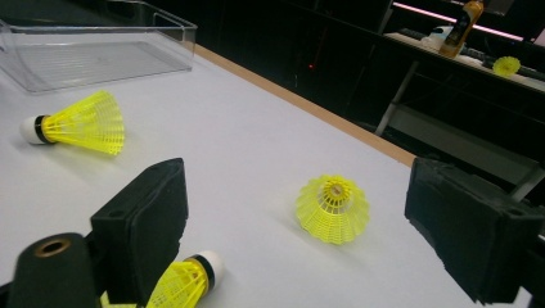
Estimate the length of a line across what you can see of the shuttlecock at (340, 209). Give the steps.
Actual size ≈ 6.3 cm
Endpoints: (297, 209), (368, 209)
Apparent size = 368 − 297 = 71 px
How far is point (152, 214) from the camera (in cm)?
6.8
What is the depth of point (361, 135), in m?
0.507
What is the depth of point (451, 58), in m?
1.052
